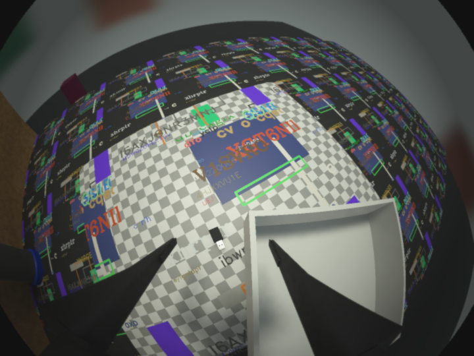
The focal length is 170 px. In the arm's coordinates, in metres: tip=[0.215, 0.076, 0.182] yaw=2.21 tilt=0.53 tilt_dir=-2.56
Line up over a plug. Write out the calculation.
Plug: pixel (217, 237)
Spot straight below the gripper: (224, 247)
Offset right in the picture ~ -0.009 m
Offset up in the picture ~ 0.013 m
Picture right, in the arm's axes = (cos(yaw), sin(yaw)) = (cos(2.21), sin(2.21)) = (-0.597, 0.803)
Picture up, in the arm's axes = (-sin(yaw), cos(yaw)) = (-0.803, -0.597)
Move = offset right * picture right + offset up * picture up = -0.009 * (-0.597, 0.803) + 0.013 * (-0.803, -0.597) = (-0.005, -0.015) m
New position = tip + move = (0.215, 0.076) + (-0.005, -0.015) = (0.210, 0.061) m
Length of the move = sqrt((-0.005)**2 + (-0.015)**2) = 0.016 m
Lined up before moving (within 0.02 m)? 0.016 < 0.02, so yes
